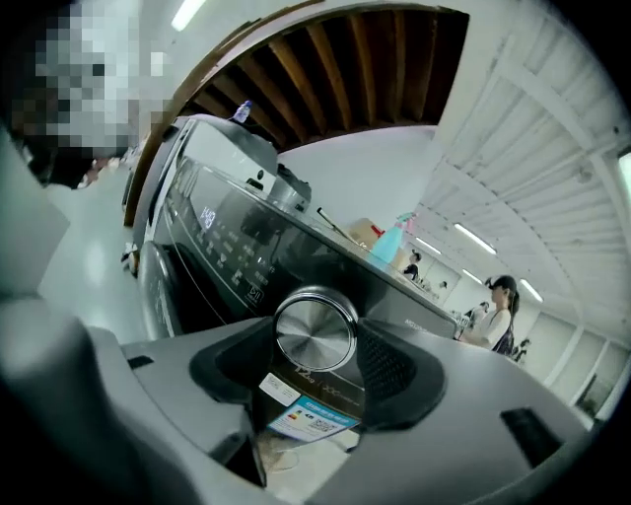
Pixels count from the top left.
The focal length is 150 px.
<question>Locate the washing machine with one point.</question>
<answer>(211, 247)</answer>
